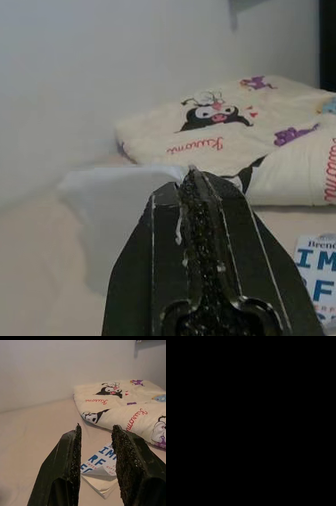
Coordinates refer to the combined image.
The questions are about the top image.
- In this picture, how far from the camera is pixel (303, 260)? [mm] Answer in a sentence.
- It's about 591 mm away.
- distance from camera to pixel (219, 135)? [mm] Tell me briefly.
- Somewhere near 945 mm.
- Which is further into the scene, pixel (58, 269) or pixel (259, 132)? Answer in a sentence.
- That's pixel (259, 132).
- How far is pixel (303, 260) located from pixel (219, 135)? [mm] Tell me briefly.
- approx 431 mm
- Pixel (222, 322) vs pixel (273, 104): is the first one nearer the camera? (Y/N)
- Y
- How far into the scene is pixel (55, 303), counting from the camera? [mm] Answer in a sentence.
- It's 630 mm away.
